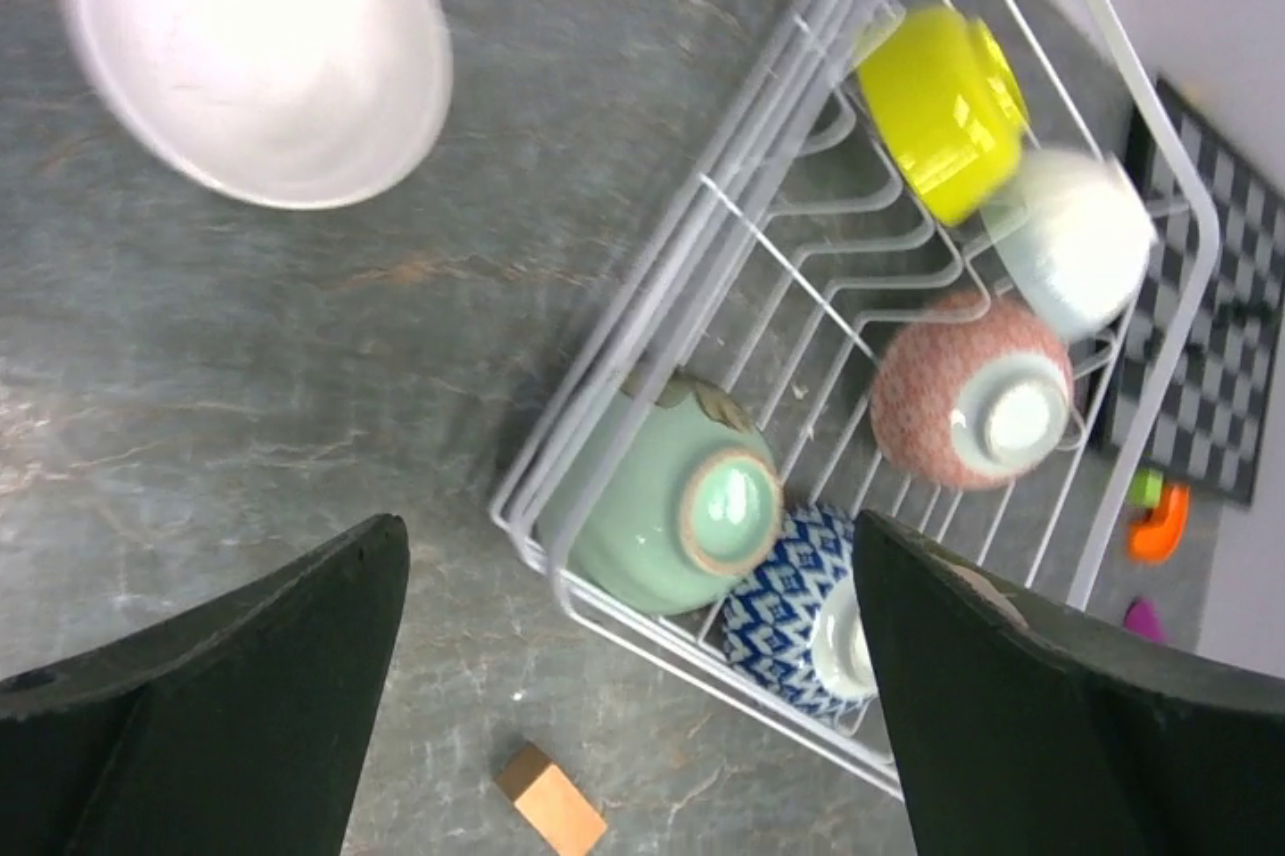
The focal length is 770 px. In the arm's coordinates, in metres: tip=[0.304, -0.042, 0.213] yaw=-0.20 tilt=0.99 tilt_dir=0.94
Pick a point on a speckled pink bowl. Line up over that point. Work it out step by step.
Speckled pink bowl: at (973, 378)
Going straight down, the gripper lands at: (373, 469)
Gap right in the image ≈ 0.279 m
Gap up in the image ≈ 0.039 m
Image right, in the arm's axes = (cos(yaw), sin(yaw)) = (cos(-0.20), sin(-0.20)) = (0.980, -0.199)
Image up, in the arm's axes = (-sin(yaw), cos(yaw)) = (0.199, 0.980)
Move = gap right × image right + gap up × image up = 0.279 × (0.980, -0.199) + 0.039 × (0.199, 0.980) = (0.281, -0.017) m
New position = tip + move = (0.304, -0.042) + (0.281, -0.017) = (0.585, -0.059) m
Distance to move = √(0.281² + (-0.017)²) = 0.282 m
Lined up before the move (within 0.02 m)? 0.282 ≥ 0.02, so no
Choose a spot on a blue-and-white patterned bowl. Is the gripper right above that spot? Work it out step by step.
Blue-and-white patterned bowl: at (795, 641)
Going straight down, the gripper lands at: (373, 469)
Gap right in the image ≈ 0.184 m
Gap up in the image ≈ -0.088 m
Image right, in the arm's axes = (cos(yaw), sin(yaw)) = (cos(-0.20), sin(-0.20)) = (0.980, -0.199)
Image up, in the arm's axes = (-sin(yaw), cos(yaw)) = (0.199, 0.980)
Move = gap right × image right + gap up × image up = 0.184 × (0.980, -0.199) + (-0.088) × (0.199, 0.980) = (0.163, -0.123) m
New position = tip + move = (0.304, -0.042) + (0.163, -0.123) = (0.467, -0.165) m
Distance to move = √(0.163² + (-0.123)²) = 0.204 m
Lined up (within 0.02 m)? 0.204 ≥ 0.02, so no
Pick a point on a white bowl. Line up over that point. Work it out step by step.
White bowl: at (281, 93)
Going straight down, the gripper lands at: (373, 469)
Gap right in the image ≈ -0.036 m
Gap up in the image ≈ 0.144 m
Image right, in the arm's axes = (cos(yaw), sin(yaw)) = (cos(-0.20), sin(-0.20)) = (0.980, -0.199)
Image up, in the arm's axes = (-sin(yaw), cos(yaw)) = (0.199, 0.980)
Move = gap right × image right + gap up × image up = -0.036 × (0.980, -0.199) + 0.144 × (0.199, 0.980) = (-0.007, 0.148) m
New position = tip + move = (0.304, -0.042) + (-0.007, 0.148) = (0.297, 0.106) m
Distance to move = √((-0.007)² + 0.148²) = 0.148 m
Lined up before the move (within 0.02 m)? 0.148 ≥ 0.02, so no
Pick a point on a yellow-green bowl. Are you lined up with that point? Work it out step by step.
Yellow-green bowl: at (937, 75)
Going straight down, the gripper lands at: (373, 469)
Gap right in the image ≈ 0.233 m
Gap up in the image ≈ 0.179 m
Image right, in the arm's axes = (cos(yaw), sin(yaw)) = (cos(-0.20), sin(-0.20)) = (0.980, -0.199)
Image up, in the arm's axes = (-sin(yaw), cos(yaw)) = (0.199, 0.980)
Move = gap right × image right + gap up × image up = 0.233 × (0.980, -0.199) + 0.179 × (0.199, 0.980) = (0.264, 0.129) m
New position = tip + move = (0.304, -0.042) + (0.264, 0.129) = (0.568, 0.087) m
Distance to move = √(0.264² + 0.129²) = 0.294 m
Lined up (within 0.02 m)? 0.294 ≥ 0.02, so no
